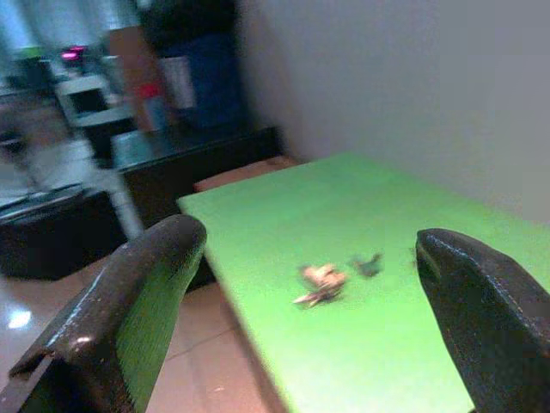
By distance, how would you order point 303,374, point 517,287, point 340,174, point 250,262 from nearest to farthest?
1. point 517,287
2. point 303,374
3. point 250,262
4. point 340,174

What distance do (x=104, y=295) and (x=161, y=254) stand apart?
1.6cm

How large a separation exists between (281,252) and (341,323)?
0.160m

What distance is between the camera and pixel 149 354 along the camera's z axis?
0.239 ft

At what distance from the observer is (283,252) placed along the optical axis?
53.1 centimetres

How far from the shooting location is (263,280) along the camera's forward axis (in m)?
0.481

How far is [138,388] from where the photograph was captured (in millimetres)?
70

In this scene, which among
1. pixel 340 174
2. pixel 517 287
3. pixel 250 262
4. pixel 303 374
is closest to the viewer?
pixel 517 287

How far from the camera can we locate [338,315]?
1.354 ft

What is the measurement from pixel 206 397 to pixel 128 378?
96.3cm

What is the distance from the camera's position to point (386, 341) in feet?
1.230

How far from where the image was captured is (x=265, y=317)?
423mm

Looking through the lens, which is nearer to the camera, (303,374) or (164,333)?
(164,333)

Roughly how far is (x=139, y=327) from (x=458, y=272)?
0.231ft

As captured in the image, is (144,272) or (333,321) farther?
(333,321)

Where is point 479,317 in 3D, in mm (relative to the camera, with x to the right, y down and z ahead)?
(42, 23, 73)

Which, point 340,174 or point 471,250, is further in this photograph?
point 340,174

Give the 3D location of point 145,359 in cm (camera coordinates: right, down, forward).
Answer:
(-2.7, 3.1, 7.2)

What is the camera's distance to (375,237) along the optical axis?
54.0 centimetres

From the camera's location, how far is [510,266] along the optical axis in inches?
2.90

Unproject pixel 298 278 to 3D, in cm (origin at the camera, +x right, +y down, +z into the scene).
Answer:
(2.8, 9.8, 47.6)

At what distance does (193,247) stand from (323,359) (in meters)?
0.317
